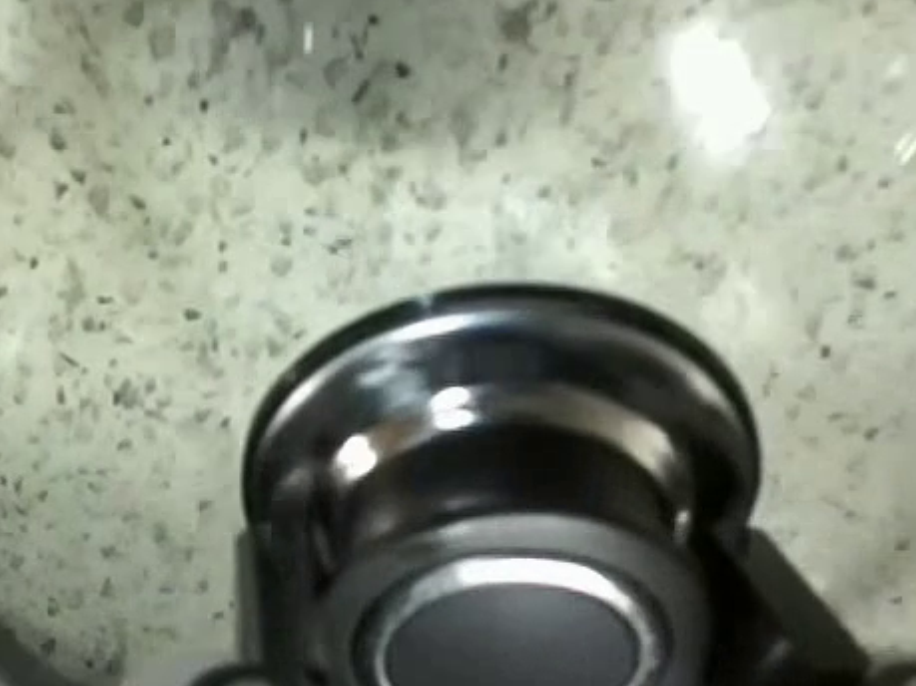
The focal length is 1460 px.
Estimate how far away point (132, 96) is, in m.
0.256
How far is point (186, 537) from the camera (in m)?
0.291
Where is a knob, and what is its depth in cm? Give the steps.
Location: (499, 503)
Edges: (245, 455), (709, 571)
Size in pixels = sqrt((709 - 245)**2 + (571 - 455)**2) = 478 px
Physical size ~ 5.4 cm
Depth = focal length * physical size / size in pixels = 1460 * 5.4 / 478 = 16.5 cm
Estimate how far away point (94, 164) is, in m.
0.262
